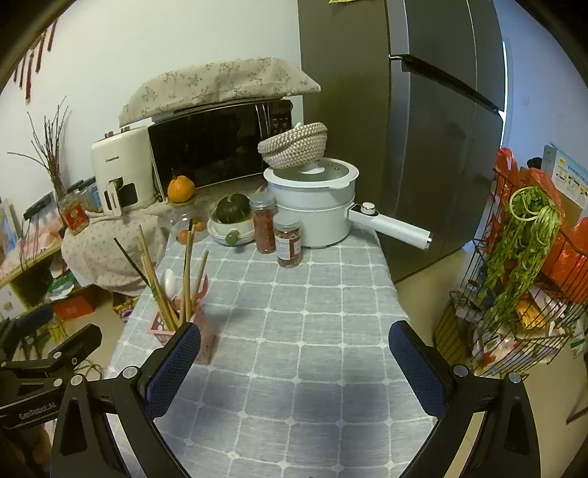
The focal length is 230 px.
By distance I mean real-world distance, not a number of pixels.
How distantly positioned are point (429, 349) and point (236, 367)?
336 mm

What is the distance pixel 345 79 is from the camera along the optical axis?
0.567 metres

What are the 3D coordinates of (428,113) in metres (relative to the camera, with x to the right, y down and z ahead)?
(0.359, -0.392, 0.441)

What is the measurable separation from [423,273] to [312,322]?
755 millimetres

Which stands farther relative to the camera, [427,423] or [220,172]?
[220,172]

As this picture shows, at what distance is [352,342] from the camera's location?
36.6 centimetres

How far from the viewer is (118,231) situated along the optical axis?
1.936ft

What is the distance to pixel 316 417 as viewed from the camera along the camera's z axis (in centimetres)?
26.7

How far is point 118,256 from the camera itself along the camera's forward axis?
61.3cm

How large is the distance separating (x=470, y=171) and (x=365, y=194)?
0.503 m

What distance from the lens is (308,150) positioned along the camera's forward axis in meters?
0.467

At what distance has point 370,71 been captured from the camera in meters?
0.457

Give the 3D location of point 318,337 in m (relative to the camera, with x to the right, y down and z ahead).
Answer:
(0.040, 0.139, 0.381)

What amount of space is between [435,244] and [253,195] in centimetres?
78.4

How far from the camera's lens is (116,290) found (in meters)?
0.668

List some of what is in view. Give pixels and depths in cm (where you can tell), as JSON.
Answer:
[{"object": "tablecloth", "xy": [312, 331], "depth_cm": 39.3}, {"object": "holder", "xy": [205, 342]}]

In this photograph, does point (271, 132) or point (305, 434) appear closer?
point (305, 434)

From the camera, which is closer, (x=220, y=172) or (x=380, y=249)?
(x=380, y=249)
